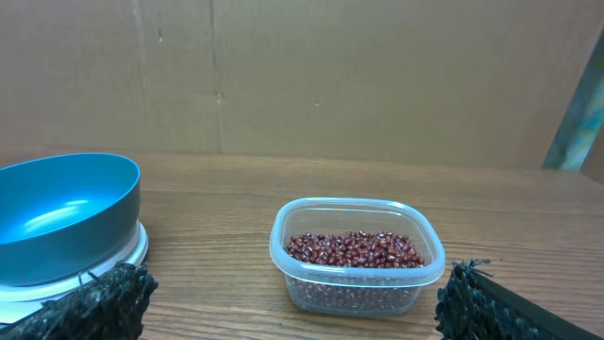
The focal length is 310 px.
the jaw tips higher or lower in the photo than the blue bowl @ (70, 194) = Lower
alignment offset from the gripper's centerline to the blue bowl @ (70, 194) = Left by 27.9 cm; down by 10.9 cm
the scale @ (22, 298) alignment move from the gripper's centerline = Left by 23.6 cm; down by 13.7 cm
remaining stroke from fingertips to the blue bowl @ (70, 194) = 24.7 cm
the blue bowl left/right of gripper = Left
